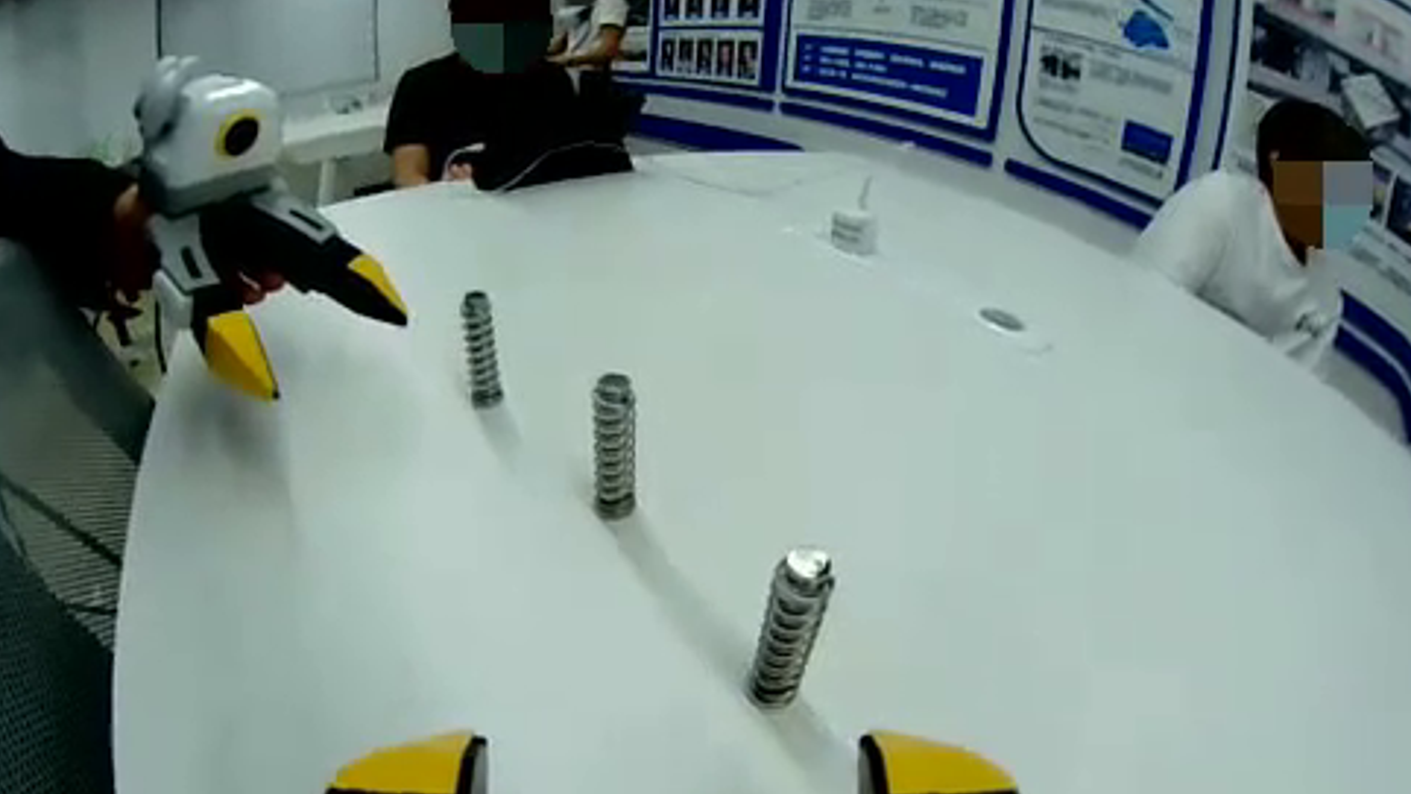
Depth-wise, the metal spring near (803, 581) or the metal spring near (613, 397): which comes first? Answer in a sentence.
The metal spring near (803, 581) is nearer the lens.
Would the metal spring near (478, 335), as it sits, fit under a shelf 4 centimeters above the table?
no
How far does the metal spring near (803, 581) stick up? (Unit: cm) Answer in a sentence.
I'd say 6 centimeters.
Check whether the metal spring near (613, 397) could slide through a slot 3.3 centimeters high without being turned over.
no
